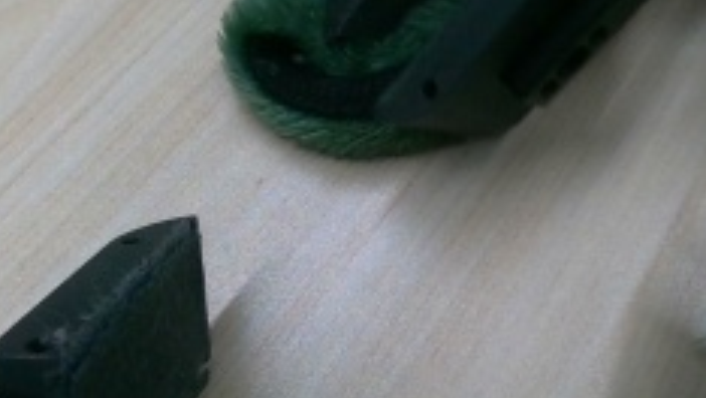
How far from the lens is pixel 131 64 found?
0.134 m

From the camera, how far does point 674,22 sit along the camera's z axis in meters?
0.130

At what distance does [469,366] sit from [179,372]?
0.141ft

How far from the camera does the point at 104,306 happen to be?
68 millimetres

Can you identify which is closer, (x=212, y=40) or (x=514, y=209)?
(x=514, y=209)

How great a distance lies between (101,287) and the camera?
7.1 cm

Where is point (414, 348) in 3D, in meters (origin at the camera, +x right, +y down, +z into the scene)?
(0.010, 0.023, 0.101)

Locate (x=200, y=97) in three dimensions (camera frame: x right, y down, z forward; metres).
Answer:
(-0.029, -0.019, 0.128)

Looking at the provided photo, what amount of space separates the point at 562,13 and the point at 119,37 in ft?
0.296

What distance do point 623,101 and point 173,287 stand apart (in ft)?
0.291

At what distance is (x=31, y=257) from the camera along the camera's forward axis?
0.374ft

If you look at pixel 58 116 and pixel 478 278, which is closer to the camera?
pixel 478 278

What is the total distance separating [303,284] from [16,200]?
5.4 cm

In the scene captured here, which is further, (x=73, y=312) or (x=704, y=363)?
(x=704, y=363)

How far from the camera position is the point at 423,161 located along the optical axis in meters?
0.118

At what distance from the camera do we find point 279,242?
0.366 ft

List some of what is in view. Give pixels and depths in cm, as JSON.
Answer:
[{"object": "cloth", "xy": [297, 49], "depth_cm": 11.8}]

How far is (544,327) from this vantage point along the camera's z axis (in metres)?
0.101
